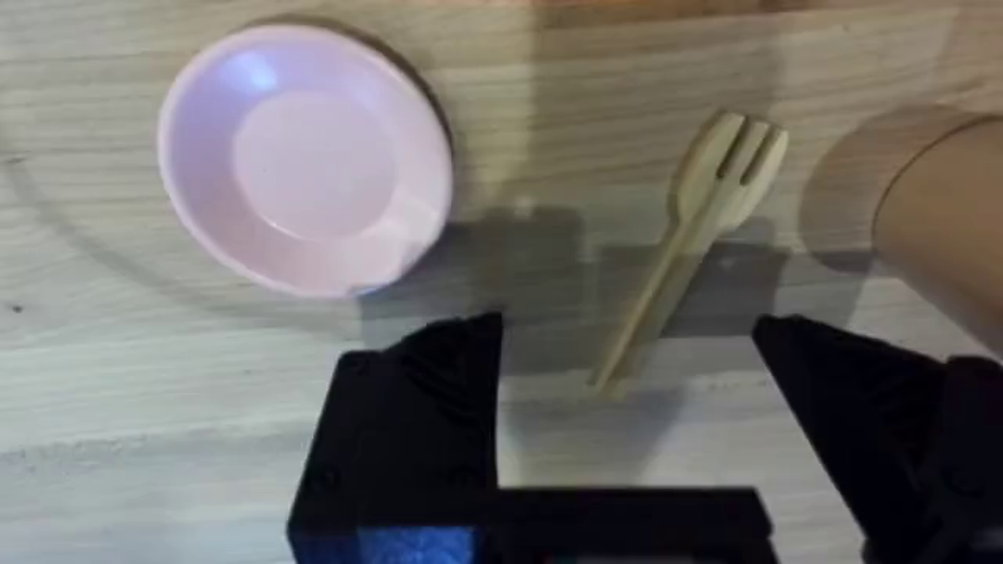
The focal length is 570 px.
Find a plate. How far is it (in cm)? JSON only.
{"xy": [306, 157], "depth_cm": 16.3}
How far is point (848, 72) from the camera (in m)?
0.167
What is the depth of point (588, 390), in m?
0.228
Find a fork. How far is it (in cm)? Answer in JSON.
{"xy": [690, 235], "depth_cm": 19.1}
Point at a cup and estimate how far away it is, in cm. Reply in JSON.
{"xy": [948, 196], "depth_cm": 16.8}
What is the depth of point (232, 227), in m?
0.169
